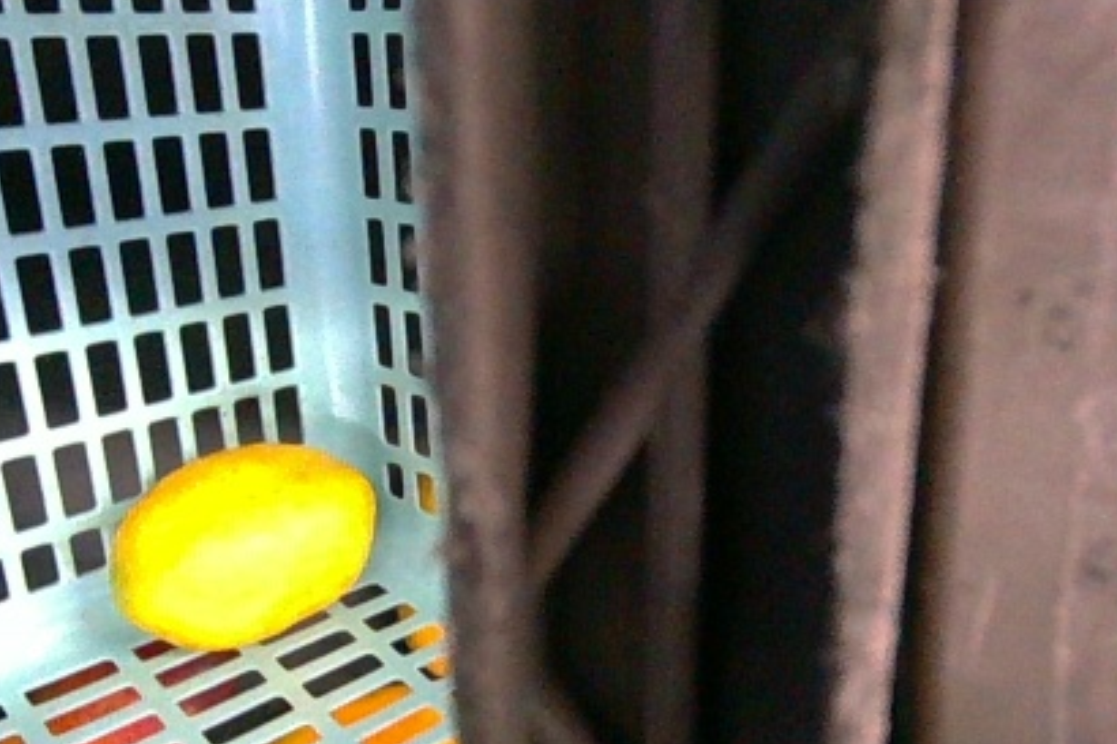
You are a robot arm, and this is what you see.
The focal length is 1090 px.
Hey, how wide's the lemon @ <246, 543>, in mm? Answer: 79
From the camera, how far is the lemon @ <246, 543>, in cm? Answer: 31.4
